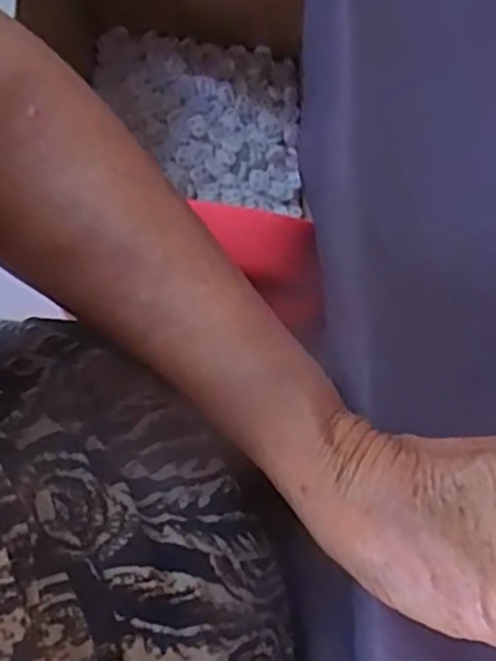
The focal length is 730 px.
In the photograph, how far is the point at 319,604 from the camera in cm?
31.6

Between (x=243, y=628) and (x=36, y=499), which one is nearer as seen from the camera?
(x=36, y=499)

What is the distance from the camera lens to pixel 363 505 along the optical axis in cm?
21.6

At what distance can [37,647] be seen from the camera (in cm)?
20.4

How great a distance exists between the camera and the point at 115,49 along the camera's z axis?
2.766 feet

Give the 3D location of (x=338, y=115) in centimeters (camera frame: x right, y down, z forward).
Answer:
(4.0, -9.2, 32.9)

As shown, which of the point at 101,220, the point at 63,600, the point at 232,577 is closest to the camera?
the point at 63,600

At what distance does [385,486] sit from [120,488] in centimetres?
10.3

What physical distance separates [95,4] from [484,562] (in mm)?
750

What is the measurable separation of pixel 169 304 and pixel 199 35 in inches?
26.84

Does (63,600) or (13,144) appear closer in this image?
(63,600)

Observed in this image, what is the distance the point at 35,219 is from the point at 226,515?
14.0cm

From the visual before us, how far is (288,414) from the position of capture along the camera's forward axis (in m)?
0.230

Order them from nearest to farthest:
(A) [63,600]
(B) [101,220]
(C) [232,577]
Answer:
1. (A) [63,600]
2. (B) [101,220]
3. (C) [232,577]

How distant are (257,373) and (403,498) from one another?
61 millimetres

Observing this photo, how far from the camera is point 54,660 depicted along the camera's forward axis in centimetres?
21.2

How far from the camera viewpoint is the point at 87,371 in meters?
0.334

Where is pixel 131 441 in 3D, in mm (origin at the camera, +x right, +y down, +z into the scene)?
(-48, 47, 300)

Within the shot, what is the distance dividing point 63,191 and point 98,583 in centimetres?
13.4

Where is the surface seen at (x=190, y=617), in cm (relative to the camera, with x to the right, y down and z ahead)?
(-2.1, 10.5, 25.7)

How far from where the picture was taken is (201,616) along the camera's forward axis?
26.0cm

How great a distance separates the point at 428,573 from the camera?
0.684 feet
